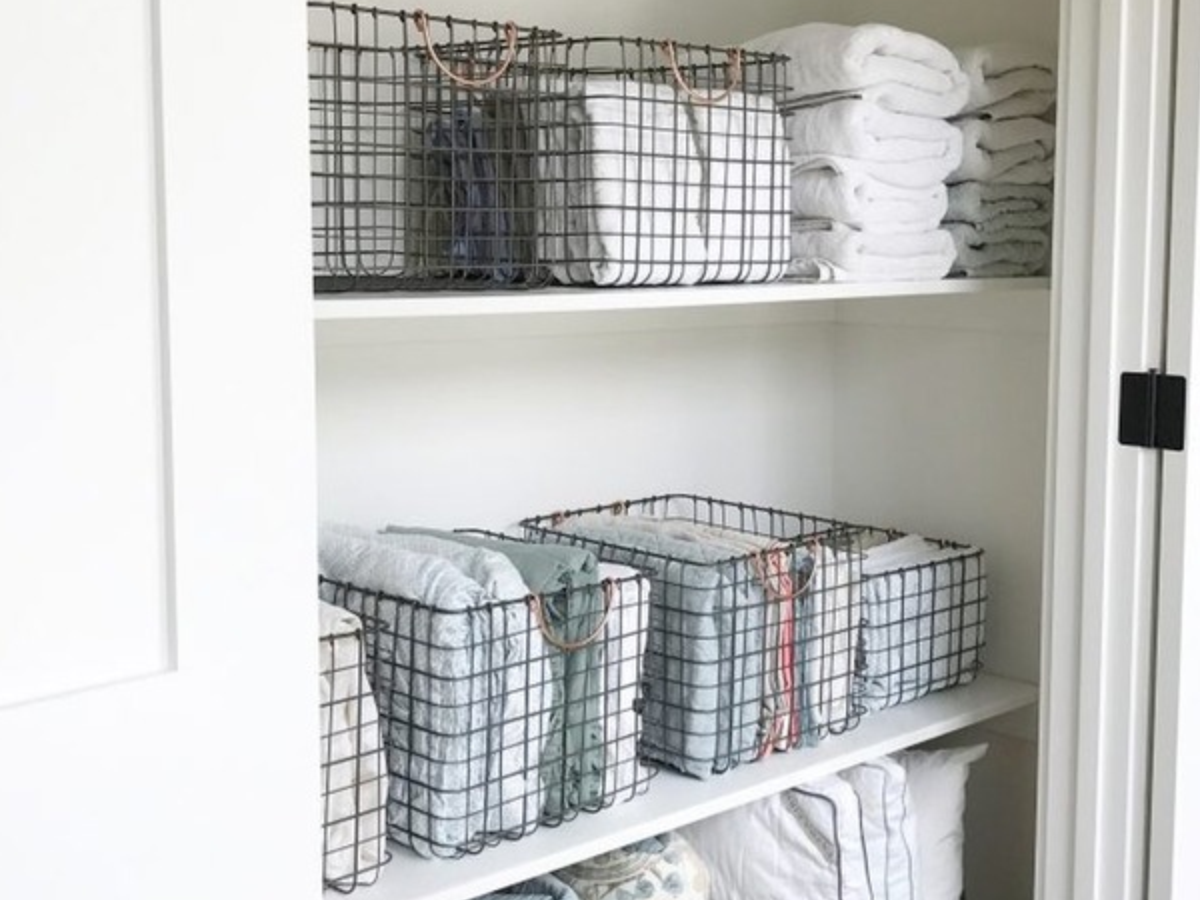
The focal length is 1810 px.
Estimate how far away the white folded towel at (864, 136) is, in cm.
219.7
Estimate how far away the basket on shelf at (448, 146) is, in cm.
200.0
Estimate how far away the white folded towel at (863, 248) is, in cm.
221.1
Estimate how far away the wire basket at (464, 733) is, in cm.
185.4
